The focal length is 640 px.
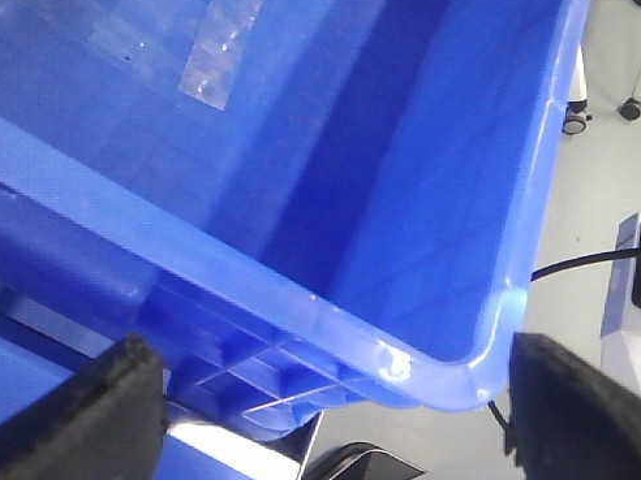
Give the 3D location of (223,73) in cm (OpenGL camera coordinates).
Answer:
(-6.3, 10.8, -41.3)

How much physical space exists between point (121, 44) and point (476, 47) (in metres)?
0.216

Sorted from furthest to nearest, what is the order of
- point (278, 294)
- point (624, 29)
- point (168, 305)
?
1. point (624, 29)
2. point (168, 305)
3. point (278, 294)

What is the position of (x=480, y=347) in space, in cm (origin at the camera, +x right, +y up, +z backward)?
(5.2, -3.5, -20.8)

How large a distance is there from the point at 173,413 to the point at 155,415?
0.715 ft

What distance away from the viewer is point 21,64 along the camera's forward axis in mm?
354

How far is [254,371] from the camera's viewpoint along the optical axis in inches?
9.62

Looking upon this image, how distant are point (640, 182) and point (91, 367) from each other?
1644 mm

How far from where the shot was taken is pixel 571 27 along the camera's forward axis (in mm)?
299

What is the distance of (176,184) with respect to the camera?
36.9 cm

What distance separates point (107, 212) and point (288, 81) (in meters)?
0.281

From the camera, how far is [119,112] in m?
0.370

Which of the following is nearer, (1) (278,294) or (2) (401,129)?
(1) (278,294)

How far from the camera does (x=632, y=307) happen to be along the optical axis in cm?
43.5

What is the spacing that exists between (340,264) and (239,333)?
0.170m

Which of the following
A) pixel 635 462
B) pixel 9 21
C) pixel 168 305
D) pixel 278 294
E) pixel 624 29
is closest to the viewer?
pixel 635 462

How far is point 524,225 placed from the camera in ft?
0.782

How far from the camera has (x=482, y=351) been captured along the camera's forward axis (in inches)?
8.17

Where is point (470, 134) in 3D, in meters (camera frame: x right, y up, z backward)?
(0.076, 0.053, -0.319)

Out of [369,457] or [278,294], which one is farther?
[369,457]

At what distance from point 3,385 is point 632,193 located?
5.187 feet

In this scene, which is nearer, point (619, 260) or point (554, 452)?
point (554, 452)

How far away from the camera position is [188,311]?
22.9 centimetres
